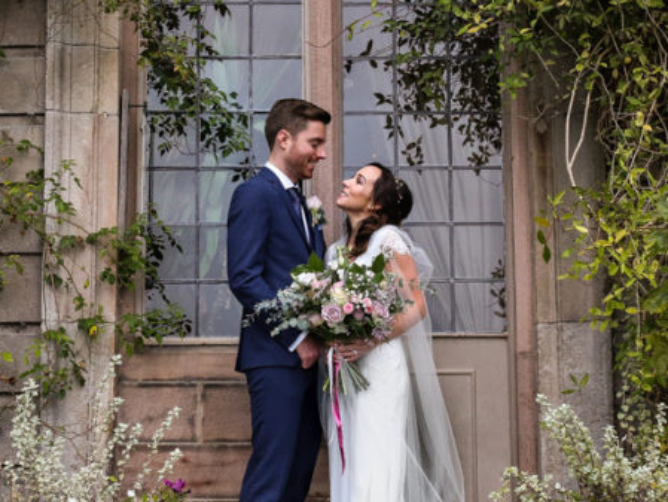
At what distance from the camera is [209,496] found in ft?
17.4

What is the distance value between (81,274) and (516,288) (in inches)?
74.1

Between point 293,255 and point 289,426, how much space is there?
68cm

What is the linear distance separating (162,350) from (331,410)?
94 cm

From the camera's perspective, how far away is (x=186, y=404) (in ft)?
17.7

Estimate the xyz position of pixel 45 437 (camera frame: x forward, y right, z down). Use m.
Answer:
(4.46, -1.04, 0.67)

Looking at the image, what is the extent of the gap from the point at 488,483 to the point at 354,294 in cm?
126

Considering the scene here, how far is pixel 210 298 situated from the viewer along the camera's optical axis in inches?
218

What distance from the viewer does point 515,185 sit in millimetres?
5548

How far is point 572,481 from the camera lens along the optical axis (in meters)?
5.22

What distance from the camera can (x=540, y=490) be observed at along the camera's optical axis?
458 cm

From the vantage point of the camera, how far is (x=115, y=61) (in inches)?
212

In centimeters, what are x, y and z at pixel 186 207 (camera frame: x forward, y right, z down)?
(561, -66, -19)

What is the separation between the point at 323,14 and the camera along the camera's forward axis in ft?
18.6

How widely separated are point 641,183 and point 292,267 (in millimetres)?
1594

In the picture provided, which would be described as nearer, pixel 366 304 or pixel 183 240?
pixel 366 304

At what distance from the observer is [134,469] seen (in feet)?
17.3

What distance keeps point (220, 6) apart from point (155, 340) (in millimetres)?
1568

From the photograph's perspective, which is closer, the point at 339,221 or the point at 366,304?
the point at 366,304

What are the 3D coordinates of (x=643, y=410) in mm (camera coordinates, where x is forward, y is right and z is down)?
(4967, 1215, 627)
